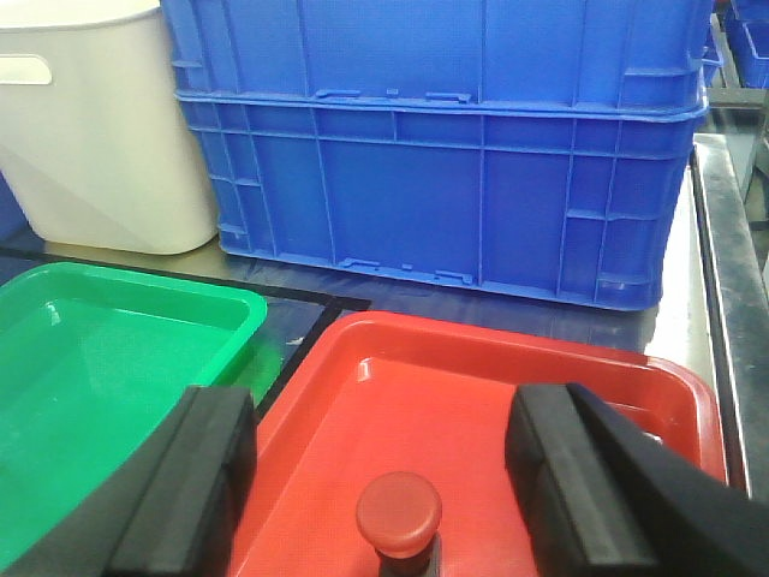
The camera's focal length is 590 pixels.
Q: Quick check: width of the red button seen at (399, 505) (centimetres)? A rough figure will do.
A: Roughly 4 cm.
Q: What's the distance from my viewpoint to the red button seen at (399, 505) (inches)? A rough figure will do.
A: 10 in.
